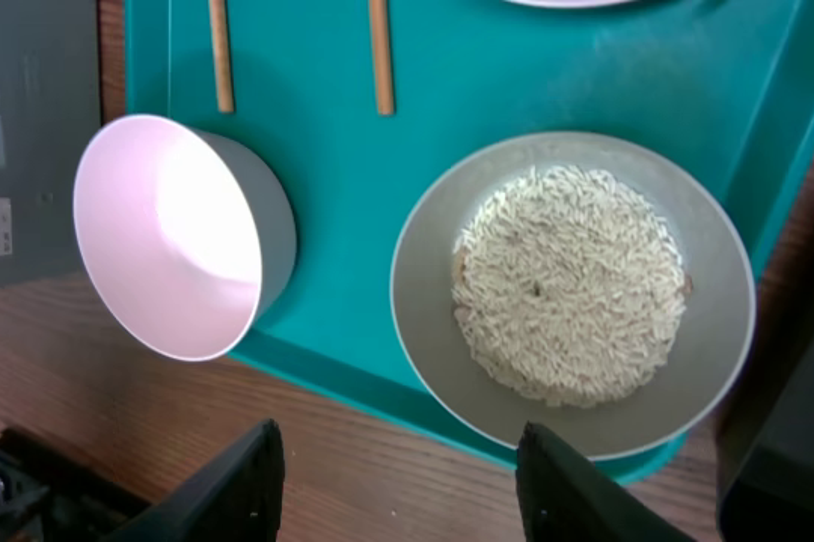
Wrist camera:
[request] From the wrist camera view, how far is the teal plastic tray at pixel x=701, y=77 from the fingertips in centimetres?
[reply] 17 cm
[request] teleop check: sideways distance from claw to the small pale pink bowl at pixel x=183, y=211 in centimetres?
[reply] 12 cm left
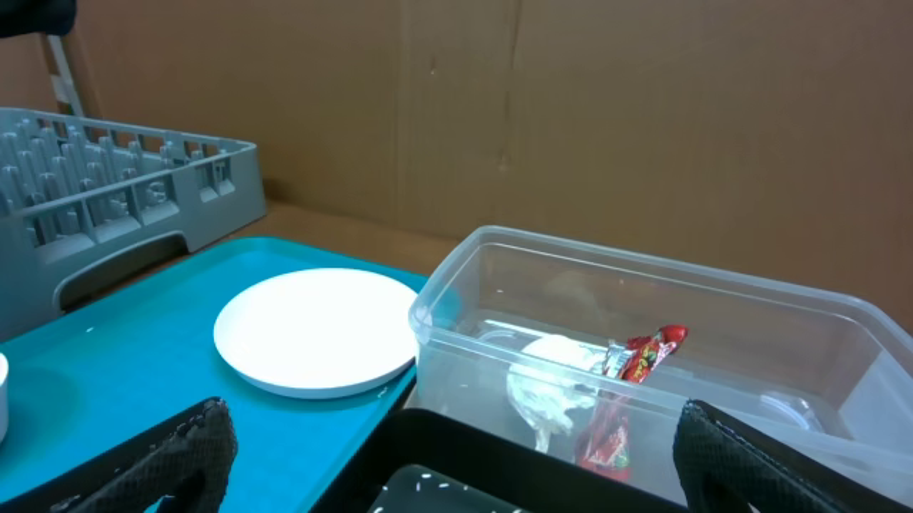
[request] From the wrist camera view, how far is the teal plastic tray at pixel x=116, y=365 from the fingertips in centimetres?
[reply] 39 cm
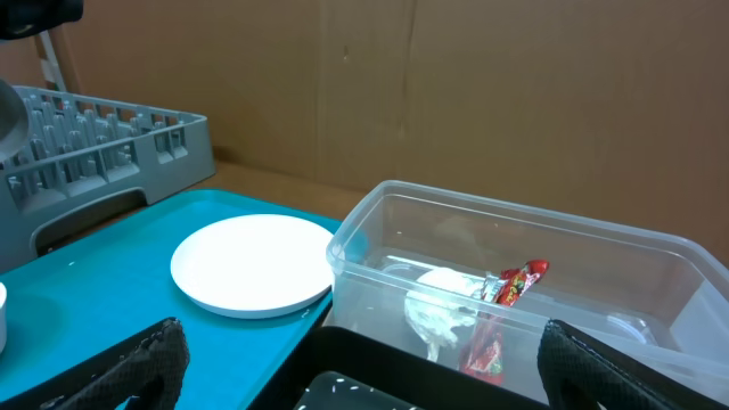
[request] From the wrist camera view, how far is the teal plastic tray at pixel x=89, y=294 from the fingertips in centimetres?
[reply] 39 cm
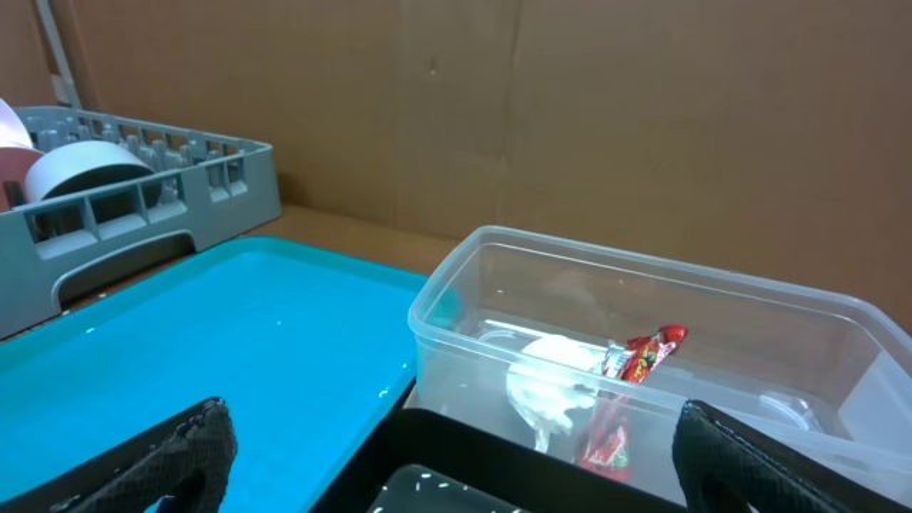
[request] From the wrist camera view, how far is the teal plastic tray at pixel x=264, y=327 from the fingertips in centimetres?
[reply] 38 cm
